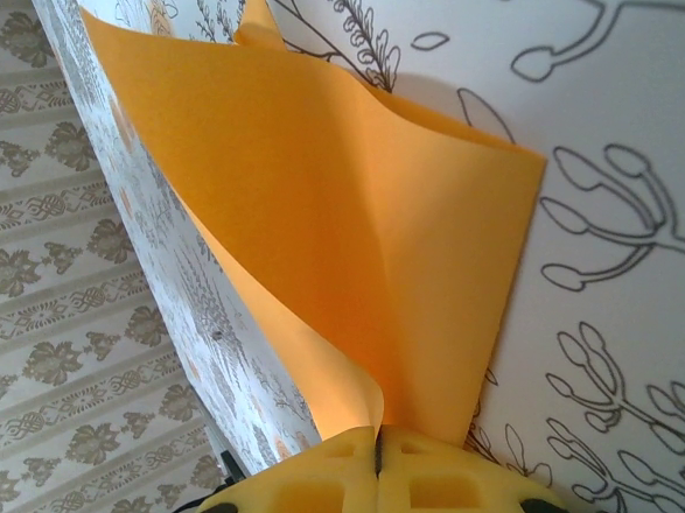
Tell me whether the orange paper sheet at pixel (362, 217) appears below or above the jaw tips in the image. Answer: above
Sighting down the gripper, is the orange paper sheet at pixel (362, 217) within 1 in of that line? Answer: no
